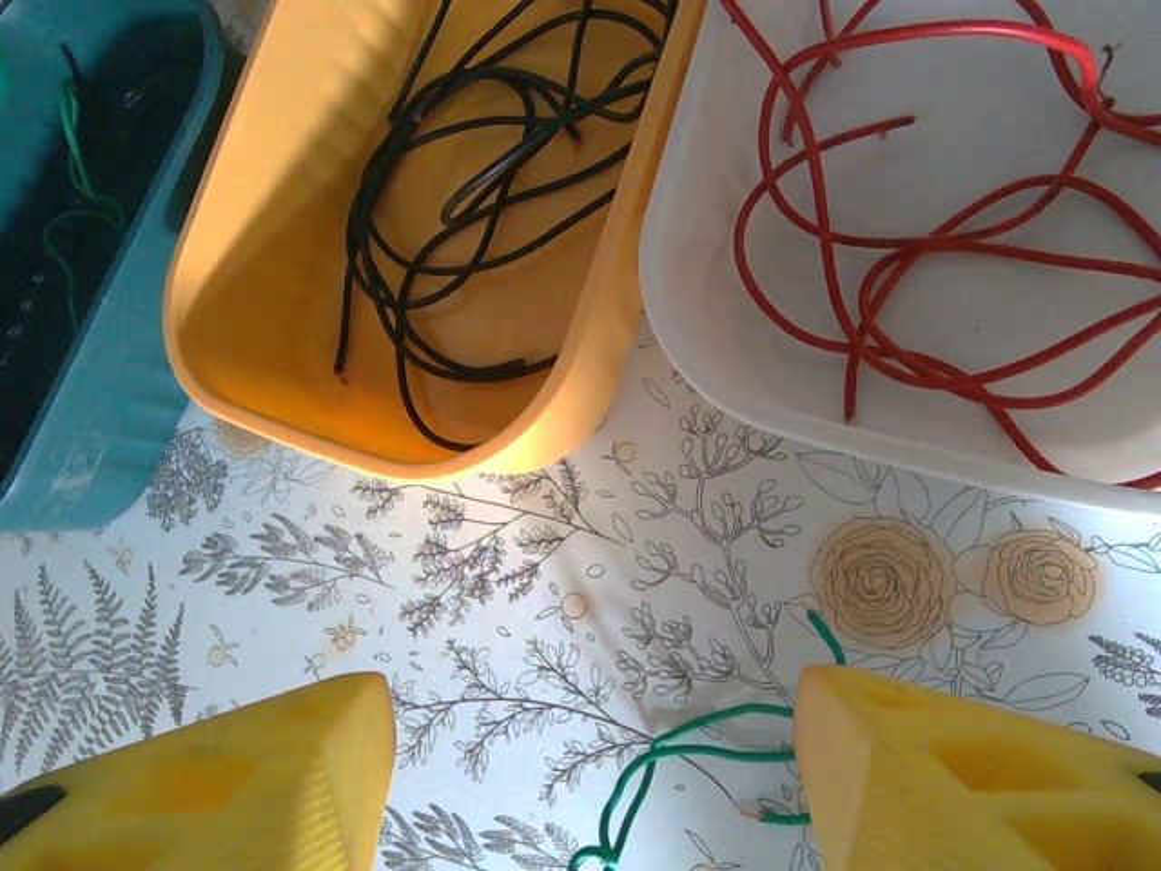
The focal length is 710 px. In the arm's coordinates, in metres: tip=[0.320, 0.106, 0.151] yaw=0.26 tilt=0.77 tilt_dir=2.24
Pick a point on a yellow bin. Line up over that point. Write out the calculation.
Yellow bin: at (256, 280)
Going straight down, the gripper lands at: (751, 652)
Error right in the image ≈ -0.168 m
Error up in the image ≈ 0.138 m
Image right, in the arm's axes = (cos(yaw), sin(yaw)) = (cos(0.26), sin(0.26)) = (0.966, 0.257)
Image up, in the arm's axes = (-sin(yaw), cos(yaw)) = (-0.257, 0.966)
Move = error right * image right + error up * image up = -0.168 * (0.966, 0.257) + 0.138 * (-0.257, 0.966) = (-0.198, 0.090) m
Target = tip + move = (0.320, 0.106) + (-0.198, 0.090) = (0.122, 0.196) m
Distance to move = sqrt((-0.198)^2 + 0.090^2) = 0.217 m
Lined up already (within 0.02 m)? 0.217 >= 0.02, so no
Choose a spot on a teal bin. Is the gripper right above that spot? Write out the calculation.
Teal bin: at (91, 394)
Going straight down, the gripper lands at: (751, 652)
Error right in the image ≈ -0.230 m
Error up in the image ≈ 0.096 m
Image right, in the arm's axes = (cos(yaw), sin(yaw)) = (cos(0.26), sin(0.26)) = (0.966, 0.257)
Image up, in the arm's axes = (-sin(yaw), cos(yaw)) = (-0.257, 0.966)
Move = error right * image right + error up * image up = -0.230 * (0.966, 0.257) + 0.096 * (-0.257, 0.966) = (-0.247, 0.034) m
Target = tip + move = (0.320, 0.106) + (-0.247, 0.034) = (0.073, 0.140) m
Distance to move = sqrt((-0.247)^2 + 0.034^2) = 0.249 m
Lined up (within 0.02 m)? 0.249 >= 0.02, so no
